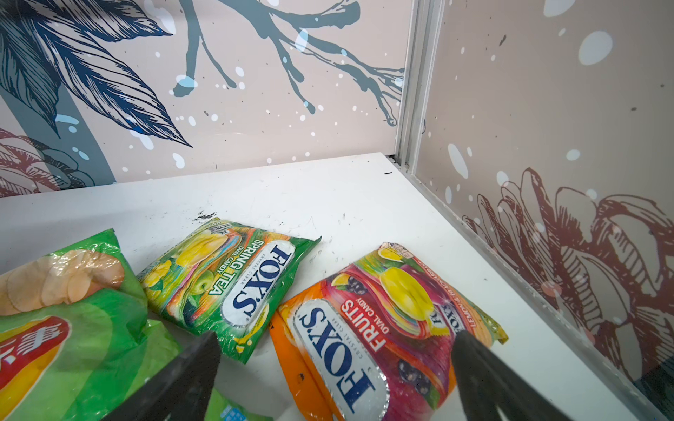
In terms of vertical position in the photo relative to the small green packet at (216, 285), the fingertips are further down.
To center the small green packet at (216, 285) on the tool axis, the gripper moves 0.110 m to the left and 0.067 m down.
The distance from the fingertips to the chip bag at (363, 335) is 0.093 m.
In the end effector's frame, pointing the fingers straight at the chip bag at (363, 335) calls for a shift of 0.020 m to the right and 0.071 m down.
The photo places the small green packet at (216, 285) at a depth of 0.215 m.
